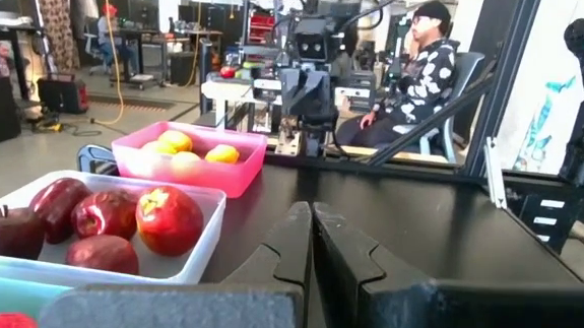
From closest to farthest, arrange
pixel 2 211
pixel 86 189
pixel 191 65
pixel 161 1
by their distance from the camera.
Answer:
1. pixel 2 211
2. pixel 86 189
3. pixel 161 1
4. pixel 191 65

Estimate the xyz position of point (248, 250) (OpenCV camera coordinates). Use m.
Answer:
(-0.059, 0.116, 0.442)

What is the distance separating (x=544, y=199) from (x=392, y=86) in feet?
4.079

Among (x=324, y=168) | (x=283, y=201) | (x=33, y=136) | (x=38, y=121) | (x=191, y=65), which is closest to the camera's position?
(x=283, y=201)

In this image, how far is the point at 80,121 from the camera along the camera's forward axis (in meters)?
3.726

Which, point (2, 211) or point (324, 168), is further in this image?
point (324, 168)

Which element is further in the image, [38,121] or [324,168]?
[38,121]

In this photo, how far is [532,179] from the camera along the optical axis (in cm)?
72.9

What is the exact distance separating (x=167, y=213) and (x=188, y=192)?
8.5 cm

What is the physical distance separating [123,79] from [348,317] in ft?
19.327

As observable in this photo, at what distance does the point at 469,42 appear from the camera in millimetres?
3600

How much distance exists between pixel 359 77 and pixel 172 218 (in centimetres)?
30.0

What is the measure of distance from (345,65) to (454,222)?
32.5 centimetres

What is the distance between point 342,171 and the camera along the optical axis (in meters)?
0.732

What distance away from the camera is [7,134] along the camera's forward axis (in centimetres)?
302.1

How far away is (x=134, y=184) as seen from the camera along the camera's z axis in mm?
458

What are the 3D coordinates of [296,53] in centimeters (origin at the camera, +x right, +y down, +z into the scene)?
(0.5, -15.7, 46.7)

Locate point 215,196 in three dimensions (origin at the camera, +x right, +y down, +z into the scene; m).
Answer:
(-0.106, 0.045, 0.452)

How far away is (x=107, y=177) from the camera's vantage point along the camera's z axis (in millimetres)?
459

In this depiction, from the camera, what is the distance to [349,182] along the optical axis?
2.238 ft

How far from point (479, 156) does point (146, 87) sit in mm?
5688

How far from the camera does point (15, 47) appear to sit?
3.619 m

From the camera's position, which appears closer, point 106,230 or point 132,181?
point 106,230
